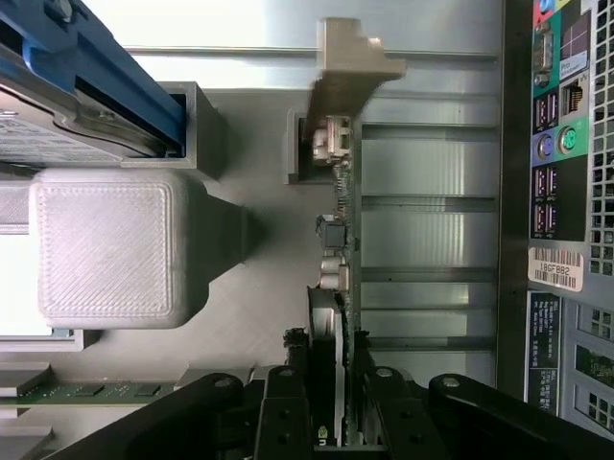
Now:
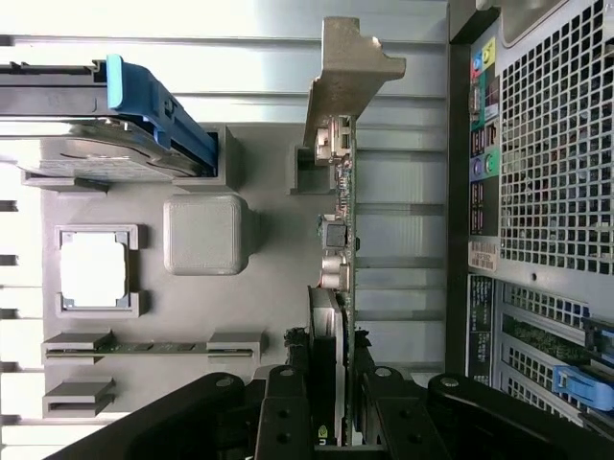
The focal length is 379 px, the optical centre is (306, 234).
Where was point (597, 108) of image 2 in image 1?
out of view
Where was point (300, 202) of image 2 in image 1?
[301, 194]
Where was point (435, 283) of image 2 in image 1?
[481, 301]
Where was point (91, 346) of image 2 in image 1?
[14, 392]
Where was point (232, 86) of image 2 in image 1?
[211, 40]
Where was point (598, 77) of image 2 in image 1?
out of view
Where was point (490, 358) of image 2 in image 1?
[557, 404]
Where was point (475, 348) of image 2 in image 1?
[536, 390]
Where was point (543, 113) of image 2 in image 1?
out of view
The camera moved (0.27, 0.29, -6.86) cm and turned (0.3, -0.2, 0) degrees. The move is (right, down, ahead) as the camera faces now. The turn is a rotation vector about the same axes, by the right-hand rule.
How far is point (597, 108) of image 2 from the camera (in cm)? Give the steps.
Same point in image 1: out of view, so can't triangulate
Estimated depth ≈ 15.3 cm
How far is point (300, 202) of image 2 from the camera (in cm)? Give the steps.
Same point in image 1: (301, 194)
Lens distortion: small
With the camera's turn undone = (301, 194) rotated by (-0.3, 0.2, 0) degrees = (302, 196)
Shift in y = 196 − 202 = -6 px, too small to triangulate
Estimated depth ≈ 27.3 cm
